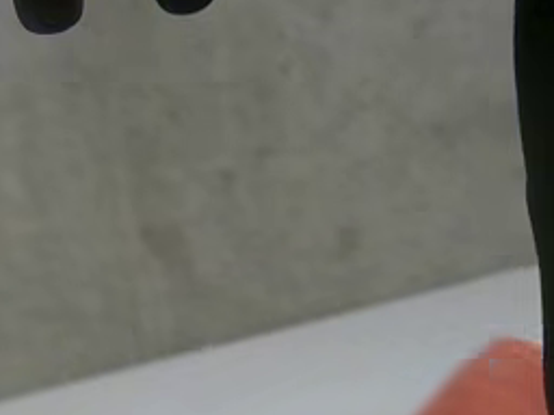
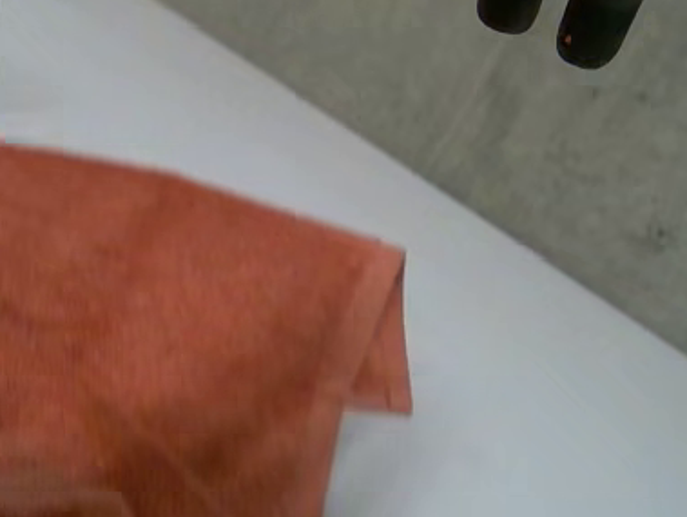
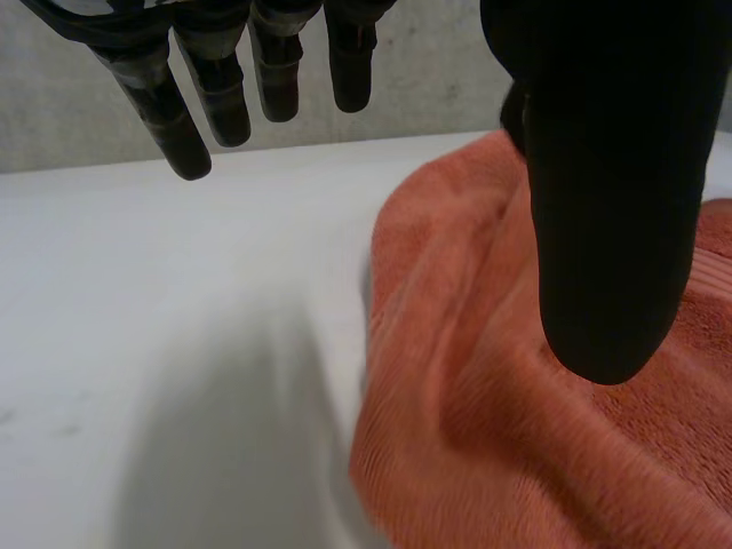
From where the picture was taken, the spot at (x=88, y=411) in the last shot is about 23.0 centimetres away.
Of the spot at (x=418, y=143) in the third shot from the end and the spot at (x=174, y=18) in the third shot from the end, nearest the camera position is the spot at (x=174, y=18) in the third shot from the end.
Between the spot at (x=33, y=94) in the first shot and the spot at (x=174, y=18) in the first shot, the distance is 13.6 centimetres.
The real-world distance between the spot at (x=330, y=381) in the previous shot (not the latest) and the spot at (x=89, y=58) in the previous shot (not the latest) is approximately 41.3 centimetres.
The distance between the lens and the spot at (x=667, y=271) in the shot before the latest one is 64.3 centimetres.
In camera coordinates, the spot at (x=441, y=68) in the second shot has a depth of 69.5 centimetres.
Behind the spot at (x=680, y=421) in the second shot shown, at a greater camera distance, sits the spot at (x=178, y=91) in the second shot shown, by 8.1 centimetres.
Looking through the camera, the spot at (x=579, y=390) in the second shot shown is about 50.9 centimetres away.
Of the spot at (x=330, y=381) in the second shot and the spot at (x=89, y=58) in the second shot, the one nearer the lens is the spot at (x=330, y=381) in the second shot.
